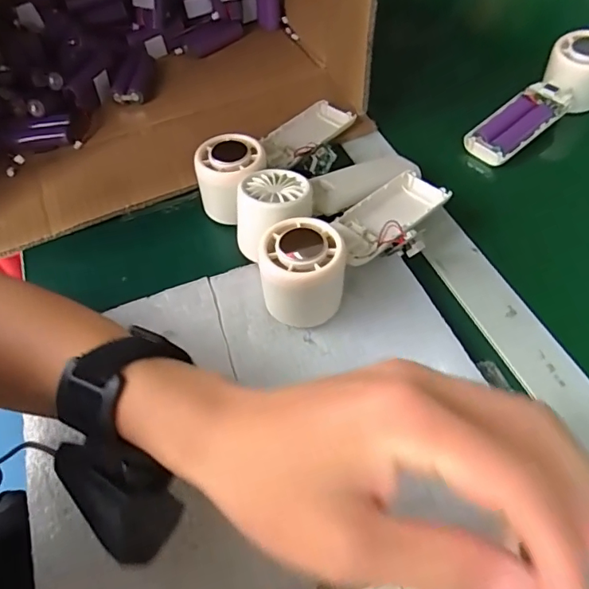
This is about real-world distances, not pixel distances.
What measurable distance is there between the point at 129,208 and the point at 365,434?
0.331 m

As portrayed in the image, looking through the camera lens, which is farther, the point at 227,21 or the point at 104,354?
the point at 227,21

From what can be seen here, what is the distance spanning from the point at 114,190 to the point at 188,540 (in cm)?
28.3

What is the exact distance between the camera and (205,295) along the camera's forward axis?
0.367 m

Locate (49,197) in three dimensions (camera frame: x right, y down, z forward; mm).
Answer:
(-218, -87, 428)

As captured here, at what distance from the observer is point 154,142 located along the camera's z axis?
46.0 centimetres

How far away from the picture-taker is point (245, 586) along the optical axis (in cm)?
27.1

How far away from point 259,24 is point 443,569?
58.8 cm

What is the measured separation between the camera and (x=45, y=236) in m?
0.406

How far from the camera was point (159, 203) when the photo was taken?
426 millimetres

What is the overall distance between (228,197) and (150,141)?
135 millimetres

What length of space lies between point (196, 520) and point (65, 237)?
0.255 metres

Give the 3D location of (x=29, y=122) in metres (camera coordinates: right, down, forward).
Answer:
(-0.255, -0.166, 0.456)

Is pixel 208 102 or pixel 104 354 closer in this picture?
pixel 104 354

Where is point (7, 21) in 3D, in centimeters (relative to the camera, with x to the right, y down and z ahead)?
(-28.6, -27.1, 46.2)

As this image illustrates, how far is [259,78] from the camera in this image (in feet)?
1.733

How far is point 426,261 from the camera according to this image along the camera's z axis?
14.93 inches

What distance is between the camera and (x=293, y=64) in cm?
53.6

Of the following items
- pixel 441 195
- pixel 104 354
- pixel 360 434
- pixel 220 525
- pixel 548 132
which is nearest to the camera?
pixel 360 434

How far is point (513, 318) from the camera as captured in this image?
366 millimetres

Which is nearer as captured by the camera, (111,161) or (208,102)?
(111,161)

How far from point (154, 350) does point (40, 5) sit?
453 mm

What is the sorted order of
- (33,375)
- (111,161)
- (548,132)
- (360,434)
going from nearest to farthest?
(360,434) < (33,375) < (111,161) < (548,132)
